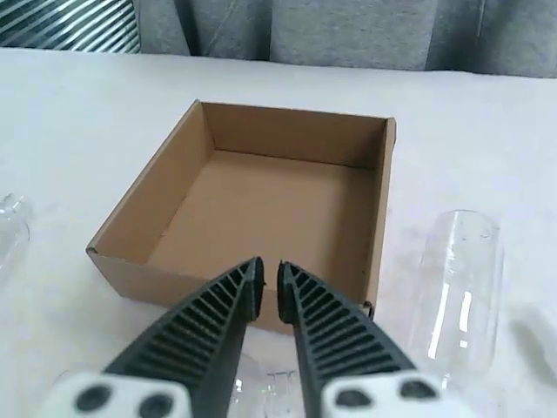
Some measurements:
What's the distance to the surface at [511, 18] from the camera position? 409 mm
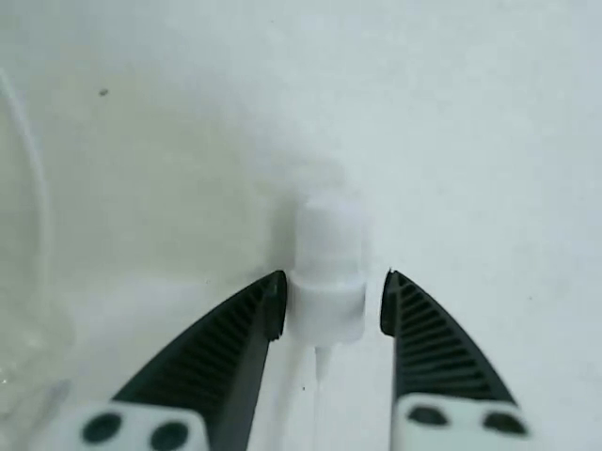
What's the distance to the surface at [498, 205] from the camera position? 157 mm
